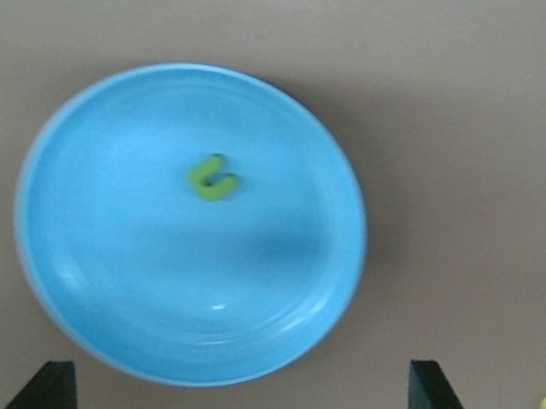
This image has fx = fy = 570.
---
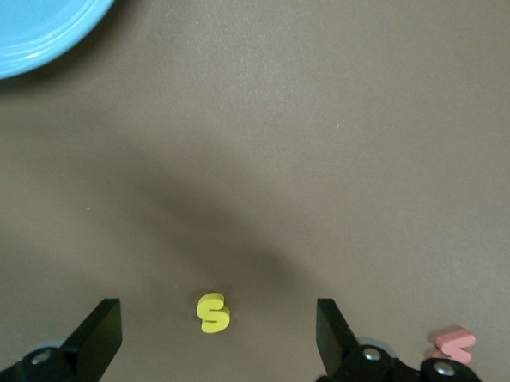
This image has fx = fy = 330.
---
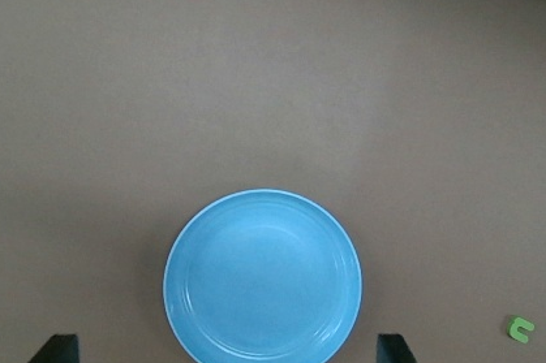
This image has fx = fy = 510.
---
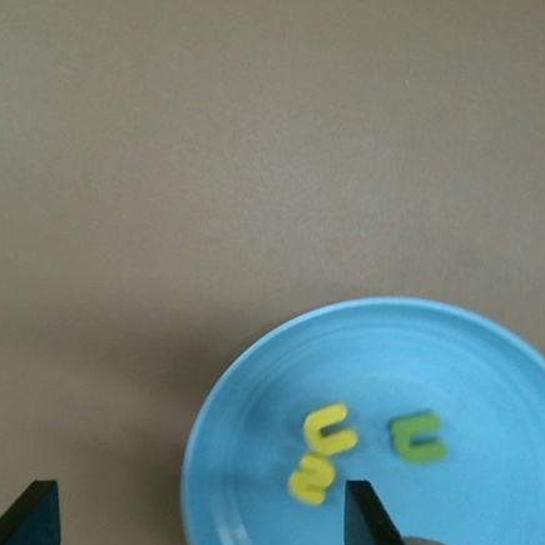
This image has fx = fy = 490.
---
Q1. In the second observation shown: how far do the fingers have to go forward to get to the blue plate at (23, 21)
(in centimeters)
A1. 3.1 centimetres

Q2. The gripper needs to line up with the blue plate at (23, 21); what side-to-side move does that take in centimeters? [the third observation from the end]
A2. 11.0 centimetres to the left

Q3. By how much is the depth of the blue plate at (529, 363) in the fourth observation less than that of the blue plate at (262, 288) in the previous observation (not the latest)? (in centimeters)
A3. 30.1 centimetres

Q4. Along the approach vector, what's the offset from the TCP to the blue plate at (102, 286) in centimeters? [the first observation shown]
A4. 18.1 centimetres

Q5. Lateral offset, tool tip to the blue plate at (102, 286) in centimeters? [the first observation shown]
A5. 9.9 centimetres to the left

